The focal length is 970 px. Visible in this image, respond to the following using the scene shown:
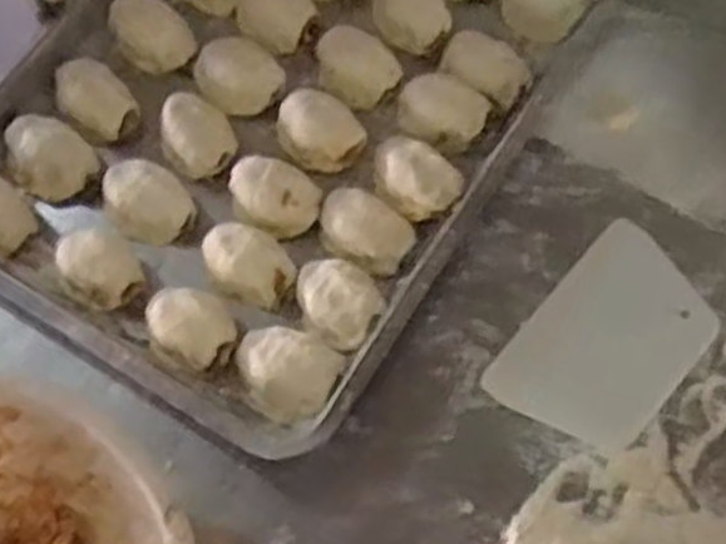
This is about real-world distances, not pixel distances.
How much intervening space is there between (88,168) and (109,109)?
4.4 cm

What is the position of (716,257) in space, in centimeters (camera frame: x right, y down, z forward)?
(23.3, -0.9, 62.8)

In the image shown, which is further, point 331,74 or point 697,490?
point 331,74

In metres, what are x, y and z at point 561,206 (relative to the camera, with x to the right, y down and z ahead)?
(0.135, -0.045, 0.653)

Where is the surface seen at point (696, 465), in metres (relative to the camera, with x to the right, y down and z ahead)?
(0.203, 0.118, 0.581)

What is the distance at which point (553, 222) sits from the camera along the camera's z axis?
65.0 cm

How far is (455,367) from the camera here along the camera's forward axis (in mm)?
612

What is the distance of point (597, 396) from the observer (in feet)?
1.966

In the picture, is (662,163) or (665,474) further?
(662,163)

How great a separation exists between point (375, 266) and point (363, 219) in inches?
1.50

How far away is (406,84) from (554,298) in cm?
18.2

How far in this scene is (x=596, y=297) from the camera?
62.5cm

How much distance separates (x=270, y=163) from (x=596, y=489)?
0.955 feet

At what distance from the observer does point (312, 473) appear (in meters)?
0.590

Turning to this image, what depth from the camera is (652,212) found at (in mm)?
645

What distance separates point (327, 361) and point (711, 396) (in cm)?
24.0

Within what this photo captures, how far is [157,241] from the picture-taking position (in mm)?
656

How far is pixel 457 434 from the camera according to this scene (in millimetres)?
595

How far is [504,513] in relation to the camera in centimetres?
57.6

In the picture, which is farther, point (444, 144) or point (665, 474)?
point (444, 144)

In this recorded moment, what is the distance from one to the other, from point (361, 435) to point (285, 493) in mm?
58
